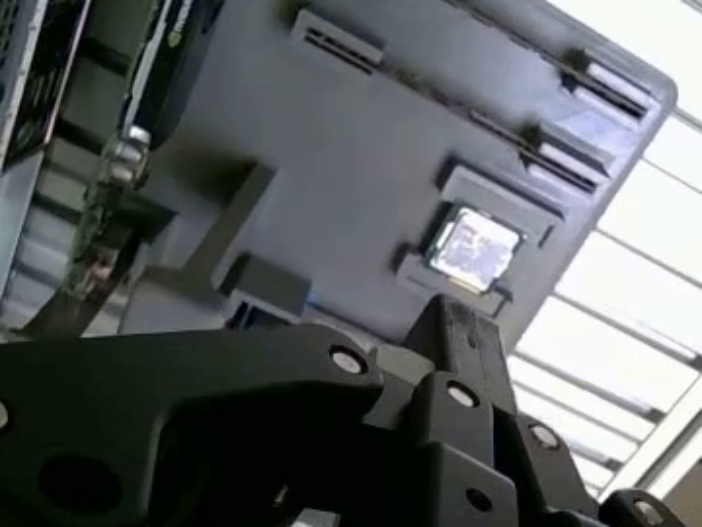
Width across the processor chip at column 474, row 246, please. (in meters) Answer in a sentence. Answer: The processor chip at column 474, row 246 is approximately 0.036 m in width.
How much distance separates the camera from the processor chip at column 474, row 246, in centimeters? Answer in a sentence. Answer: From the lens, the processor chip at column 474, row 246 is about 35.6 cm away.
